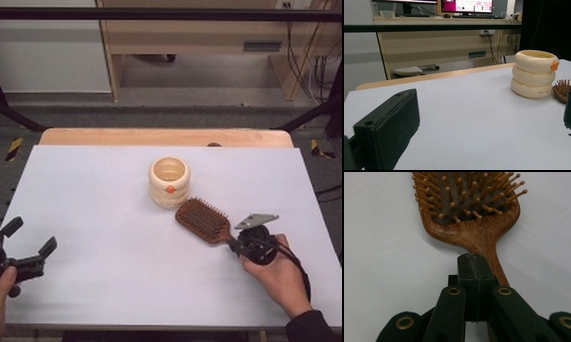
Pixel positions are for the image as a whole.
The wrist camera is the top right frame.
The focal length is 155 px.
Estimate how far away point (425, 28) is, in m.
1.06
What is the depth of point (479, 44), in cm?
166.7
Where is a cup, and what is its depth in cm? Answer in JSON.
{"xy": [535, 73], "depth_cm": 34.2}
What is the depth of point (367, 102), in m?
0.33
